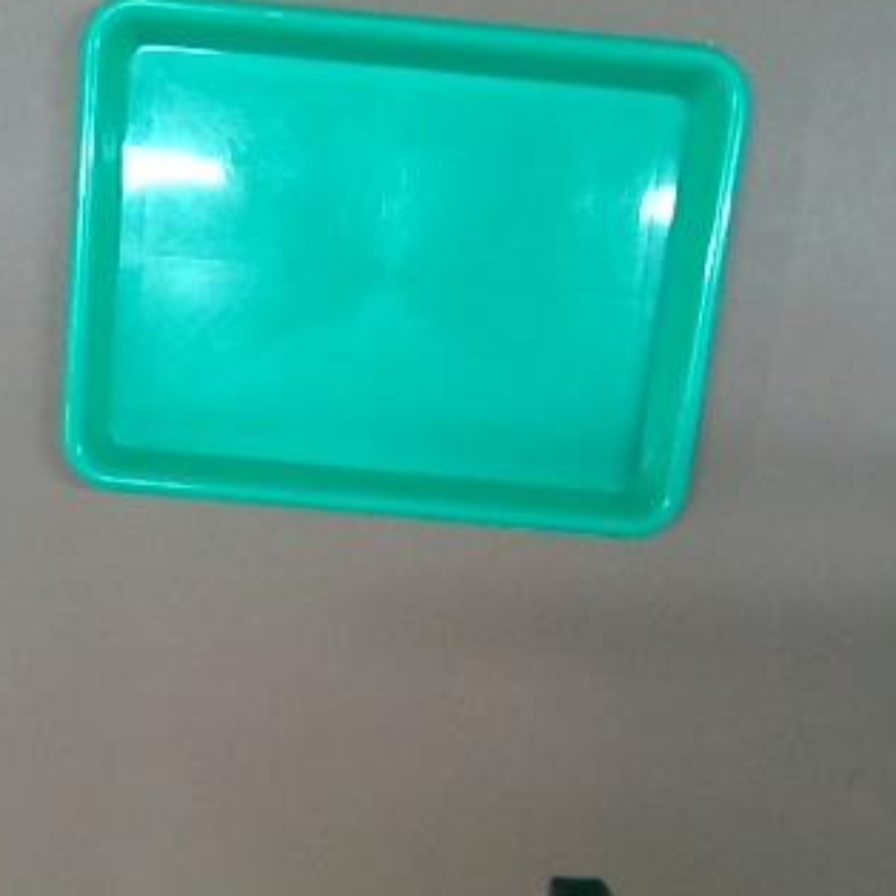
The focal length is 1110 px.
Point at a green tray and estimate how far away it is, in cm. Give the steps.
Position in the image: (400, 255)
Opposite edges: (76, 234), (718, 295)
Apparent size = √((718 - 76)² + (295 - 234)²) = 645 px
Physical size ≈ 33.6 cm
Distance from the camera = focal length · physical size / apparent size = 1110 · 33.6 / 645 = 57.8 cm
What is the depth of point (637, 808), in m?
0.66
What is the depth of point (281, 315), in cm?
60.4
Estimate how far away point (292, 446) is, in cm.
61.9
